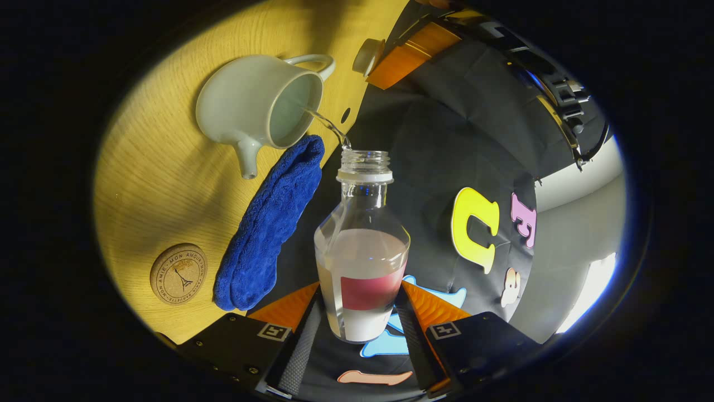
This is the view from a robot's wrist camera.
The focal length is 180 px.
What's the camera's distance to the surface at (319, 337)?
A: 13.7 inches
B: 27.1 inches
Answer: A
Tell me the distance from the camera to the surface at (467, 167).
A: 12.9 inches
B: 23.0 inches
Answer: B
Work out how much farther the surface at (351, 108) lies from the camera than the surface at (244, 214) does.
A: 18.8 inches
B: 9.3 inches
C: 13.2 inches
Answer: B
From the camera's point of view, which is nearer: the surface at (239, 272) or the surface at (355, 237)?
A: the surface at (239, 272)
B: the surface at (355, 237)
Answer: B
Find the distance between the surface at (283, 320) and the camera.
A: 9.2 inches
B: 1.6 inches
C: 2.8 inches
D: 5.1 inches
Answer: C
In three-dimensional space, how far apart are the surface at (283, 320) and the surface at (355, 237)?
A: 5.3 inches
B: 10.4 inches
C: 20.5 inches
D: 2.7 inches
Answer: D
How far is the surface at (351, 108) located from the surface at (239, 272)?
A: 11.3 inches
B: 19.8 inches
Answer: B
